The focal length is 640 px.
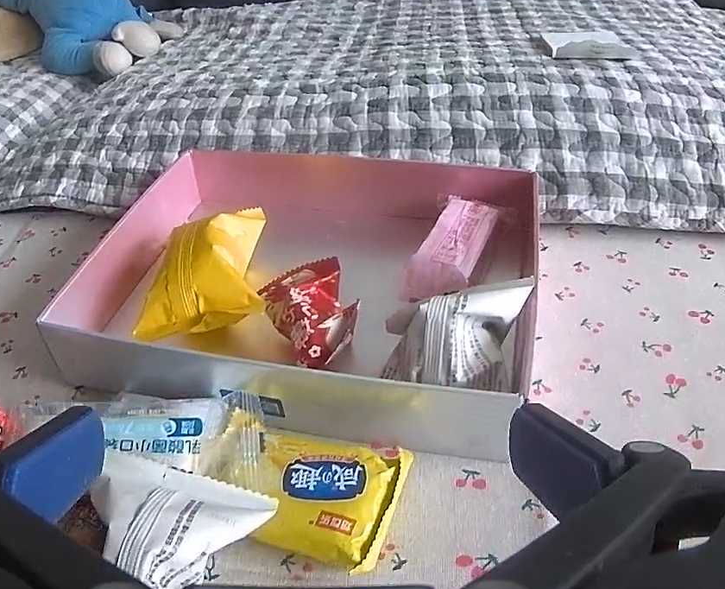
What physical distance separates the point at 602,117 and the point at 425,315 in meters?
0.26

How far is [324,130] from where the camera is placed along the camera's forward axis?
0.48 metres

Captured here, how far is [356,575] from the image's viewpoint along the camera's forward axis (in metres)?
0.24

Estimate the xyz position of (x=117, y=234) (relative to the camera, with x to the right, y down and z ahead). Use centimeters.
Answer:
(-15.4, -3.7, 38.4)

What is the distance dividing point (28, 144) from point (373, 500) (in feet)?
1.70

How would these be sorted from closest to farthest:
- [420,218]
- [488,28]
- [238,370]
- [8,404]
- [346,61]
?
[238,370], [8,404], [420,218], [346,61], [488,28]

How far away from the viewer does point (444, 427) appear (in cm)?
28.3

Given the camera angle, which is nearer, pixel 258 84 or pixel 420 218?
pixel 420 218

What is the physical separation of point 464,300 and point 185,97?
1.205ft

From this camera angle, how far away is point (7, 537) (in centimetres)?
6.3

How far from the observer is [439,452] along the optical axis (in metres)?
0.29

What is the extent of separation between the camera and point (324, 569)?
0.25 m

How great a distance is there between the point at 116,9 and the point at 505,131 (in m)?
0.59

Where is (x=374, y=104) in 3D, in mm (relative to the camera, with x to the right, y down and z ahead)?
(10, -146, 483)

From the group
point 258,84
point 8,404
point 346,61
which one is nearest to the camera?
point 8,404

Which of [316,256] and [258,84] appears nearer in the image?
[316,256]

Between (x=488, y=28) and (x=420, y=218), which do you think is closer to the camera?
(x=420, y=218)

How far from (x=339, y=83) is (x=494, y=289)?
29.1cm

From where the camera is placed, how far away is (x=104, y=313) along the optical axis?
14.66 inches

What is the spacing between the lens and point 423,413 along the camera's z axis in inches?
11.02

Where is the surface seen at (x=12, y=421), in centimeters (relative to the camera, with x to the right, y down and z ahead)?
(-19.7, 7.4, 32.2)

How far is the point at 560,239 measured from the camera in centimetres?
43.1
